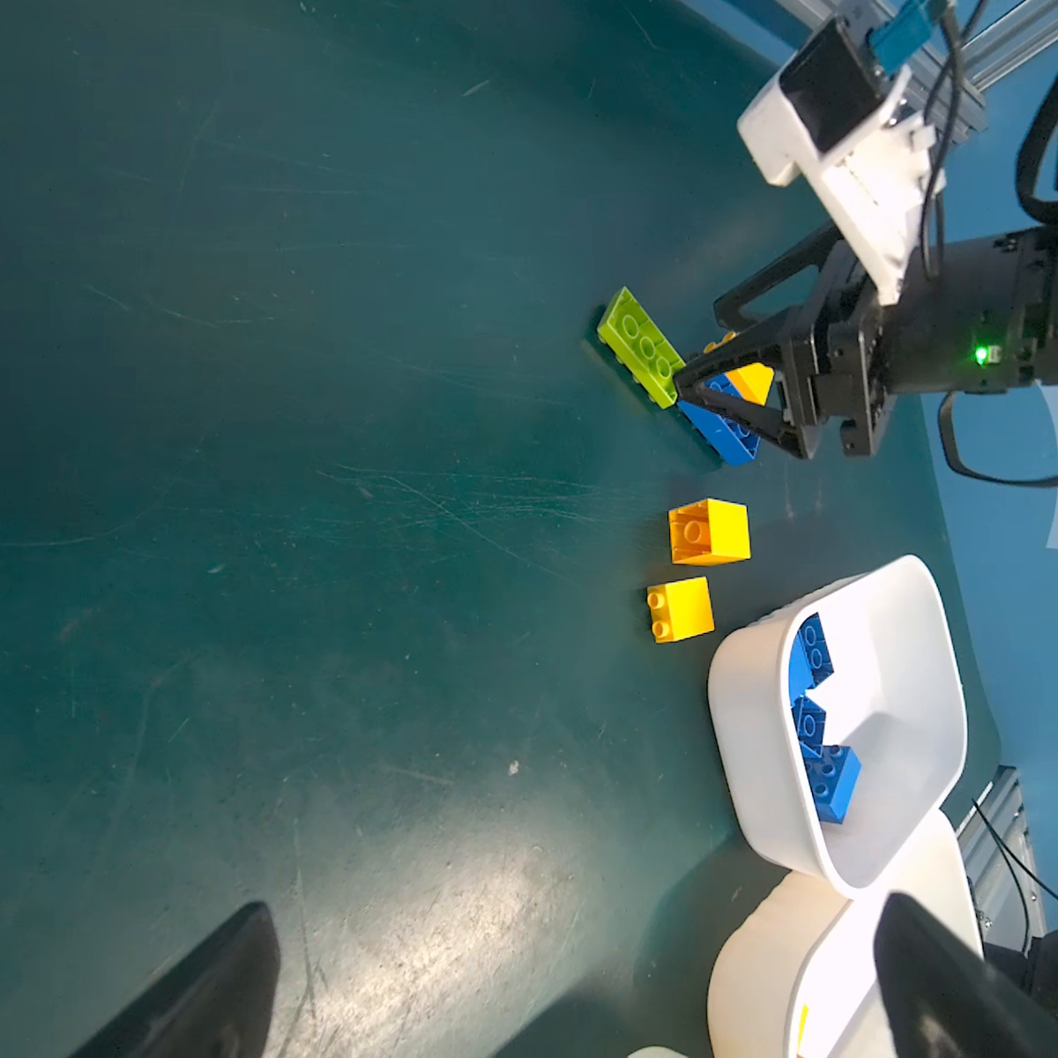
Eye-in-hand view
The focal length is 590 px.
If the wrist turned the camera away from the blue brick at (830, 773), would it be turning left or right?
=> left
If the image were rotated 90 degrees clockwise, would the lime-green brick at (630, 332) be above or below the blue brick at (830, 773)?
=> above
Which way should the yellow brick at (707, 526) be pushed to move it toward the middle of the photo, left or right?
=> left
